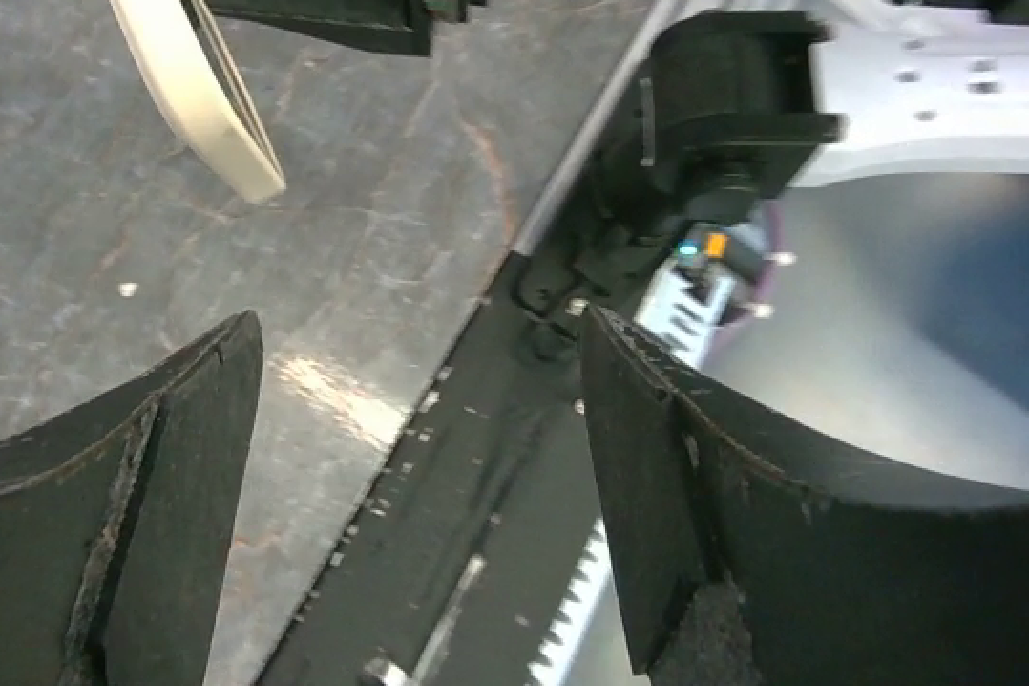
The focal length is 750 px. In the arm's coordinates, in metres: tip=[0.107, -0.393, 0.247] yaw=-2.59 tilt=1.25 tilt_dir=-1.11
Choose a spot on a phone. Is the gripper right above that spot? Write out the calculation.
Phone: pixel (161, 44)
Where the gripper would land: (293, 439)
Offset right in the picture ~ -0.056 m
Offset up in the picture ~ 0.054 m
Picture right, in the arm's axes = (cos(yaw), sin(yaw)) = (cos(-2.59), sin(-2.59)) = (-0.852, -0.524)
Picture up, in the arm's axes = (-sin(yaw), cos(yaw)) = (0.524, -0.852)
Move = offset right * picture right + offset up * picture up = -0.056 * (-0.852, -0.524) + 0.054 * (0.524, -0.852) = (0.076, -0.017) m
Goal = tip + move = (0.107, -0.393) + (0.076, -0.017) = (0.183, -0.410) m
Distance to move = sqrt(0.076**2 + (-0.017)**2) = 0.078 m
Lined up (within 0.02 m)? 0.078 >= 0.02, so no
